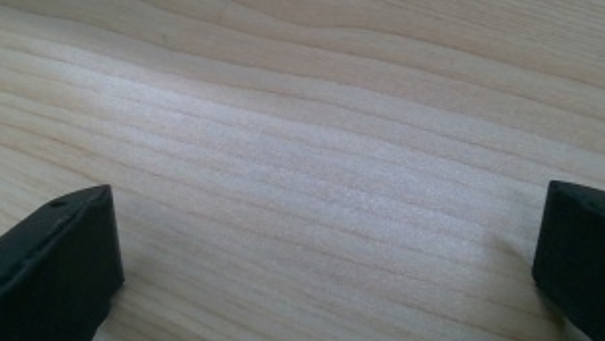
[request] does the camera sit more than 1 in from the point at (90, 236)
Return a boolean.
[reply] true
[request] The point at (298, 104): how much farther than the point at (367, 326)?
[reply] around 1.0 in
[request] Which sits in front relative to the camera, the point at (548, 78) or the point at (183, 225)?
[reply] the point at (183, 225)
